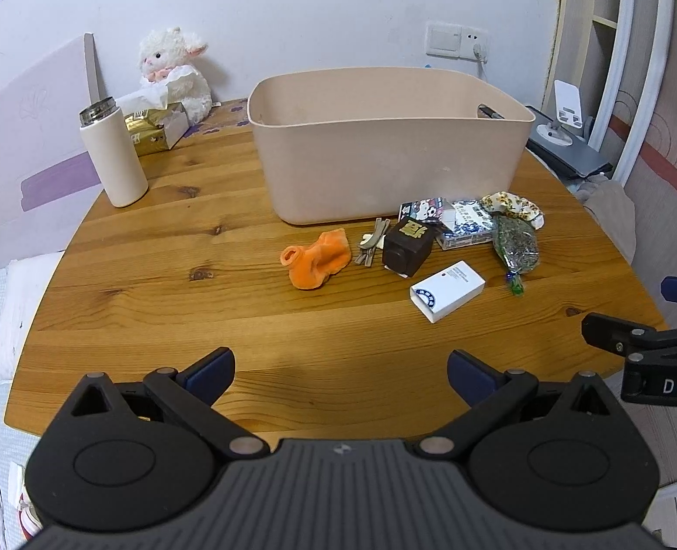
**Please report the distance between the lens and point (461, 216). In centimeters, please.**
Around 30.9 cm.

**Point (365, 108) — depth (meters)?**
Close to 0.420 m.

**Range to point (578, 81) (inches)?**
25.0 in or so.

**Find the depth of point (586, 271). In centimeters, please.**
The camera is 28.5 cm from point (586, 271).

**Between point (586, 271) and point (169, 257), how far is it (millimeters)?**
Estimated: 459 mm.

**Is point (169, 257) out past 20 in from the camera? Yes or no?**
no

